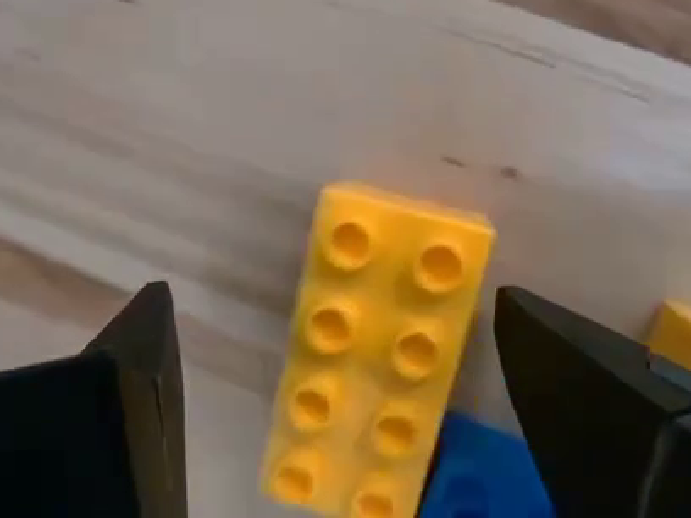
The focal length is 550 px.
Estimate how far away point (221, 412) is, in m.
0.132
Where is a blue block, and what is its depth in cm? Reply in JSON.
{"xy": [483, 481], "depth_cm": 11.3}
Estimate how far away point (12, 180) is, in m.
0.133
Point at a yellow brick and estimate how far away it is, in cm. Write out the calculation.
Location: (397, 256)
Edge pixels: (292, 336), (453, 378)
Size in the image = sqrt((453 - 292)**2 + (378 - 336)**2) = 166 px
True size ~ 3.1 cm
Distance from the camera = focal length * true size / size in the image = 550 * 3.1 / 166 = 10.3 cm
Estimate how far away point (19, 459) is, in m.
0.051
